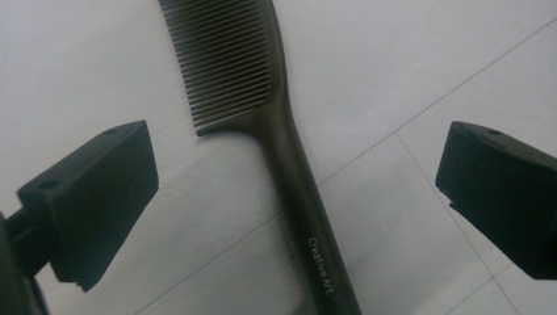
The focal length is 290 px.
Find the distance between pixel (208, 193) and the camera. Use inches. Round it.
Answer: 5 in
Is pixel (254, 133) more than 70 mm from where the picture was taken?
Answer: Yes
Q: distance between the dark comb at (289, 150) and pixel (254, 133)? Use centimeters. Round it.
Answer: 2 cm
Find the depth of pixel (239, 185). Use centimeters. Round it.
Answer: 14 cm
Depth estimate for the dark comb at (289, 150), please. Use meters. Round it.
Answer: 0.13 m
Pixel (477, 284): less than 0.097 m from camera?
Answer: No
